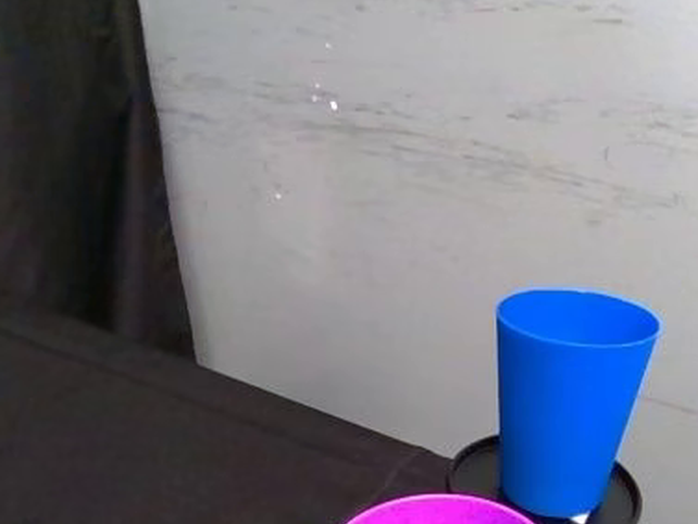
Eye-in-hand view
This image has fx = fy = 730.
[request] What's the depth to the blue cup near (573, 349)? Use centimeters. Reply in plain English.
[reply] The blue cup near (573, 349) appears at a camera distance of 26.2 cm.
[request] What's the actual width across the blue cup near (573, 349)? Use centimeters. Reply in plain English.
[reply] The width across the blue cup near (573, 349) works out to 5.1 cm.
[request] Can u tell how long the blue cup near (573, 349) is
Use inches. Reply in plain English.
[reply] The longest visible dimension of the blue cup near (573, 349) is 3.8 in.
